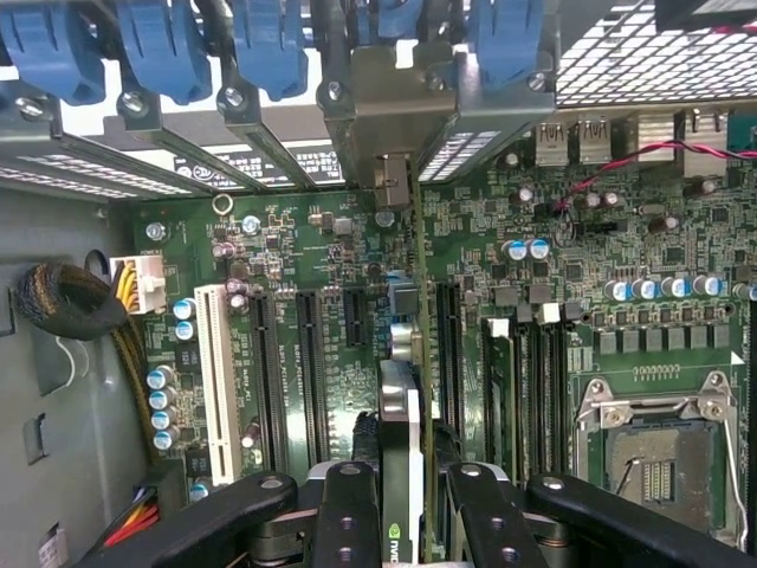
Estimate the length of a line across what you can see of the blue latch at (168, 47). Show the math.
Real size ~ 1.3 cm
Edges: (127, 60), (201, 38)
Apparent size = sqrt((201 - 127)**2 + (60 - 38)**2) = 77 px
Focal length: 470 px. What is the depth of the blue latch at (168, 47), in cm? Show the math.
Distance from the camera = focal length * real size / apparent size = 470 * 1.3 / 77 = 7.9 cm
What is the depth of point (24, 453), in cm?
14.5
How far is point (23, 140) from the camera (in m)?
0.095
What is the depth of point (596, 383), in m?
0.211
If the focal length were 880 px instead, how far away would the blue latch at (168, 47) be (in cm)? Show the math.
Distance from the camera = focal length * real size / apparent size = 880 * 1.3 / 77 = 14.9 cm
